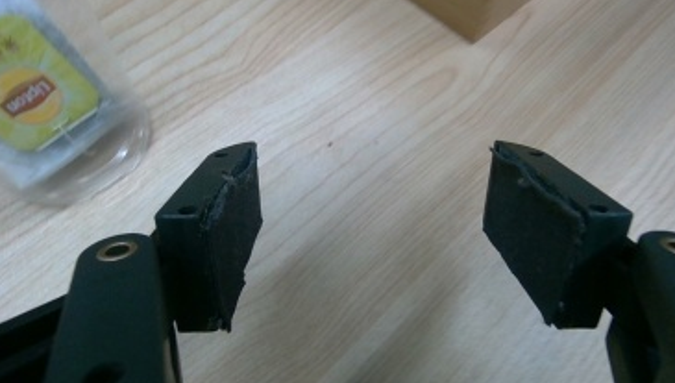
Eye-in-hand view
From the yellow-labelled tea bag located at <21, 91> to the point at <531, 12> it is 18.4 cm.
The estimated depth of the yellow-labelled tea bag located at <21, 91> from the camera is 11.2 cm.
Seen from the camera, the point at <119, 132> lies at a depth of 13.2 cm.
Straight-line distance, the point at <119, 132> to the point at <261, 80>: 5.1 cm.
